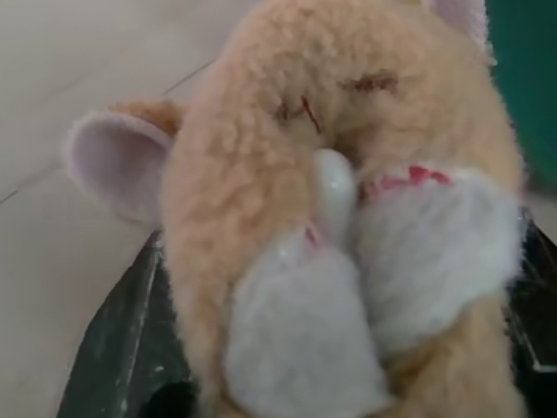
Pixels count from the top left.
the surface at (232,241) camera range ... 6 centimeters
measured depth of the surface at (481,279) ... 6 centimeters
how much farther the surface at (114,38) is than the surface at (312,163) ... 11 centimeters
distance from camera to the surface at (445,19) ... 8 centimeters
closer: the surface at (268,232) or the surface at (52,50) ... The surface at (268,232)
